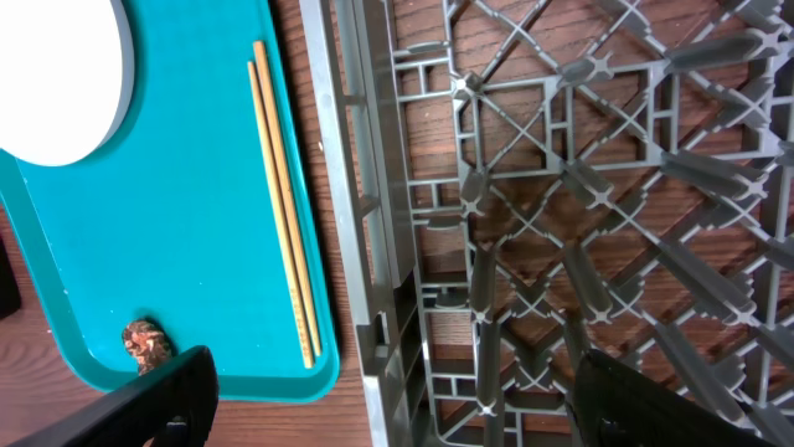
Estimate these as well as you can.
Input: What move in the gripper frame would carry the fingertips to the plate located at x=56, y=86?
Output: 27.2 centimetres to the left, 3.7 centimetres up, 26.3 centimetres forward
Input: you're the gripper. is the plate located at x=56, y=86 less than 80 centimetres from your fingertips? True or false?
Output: true
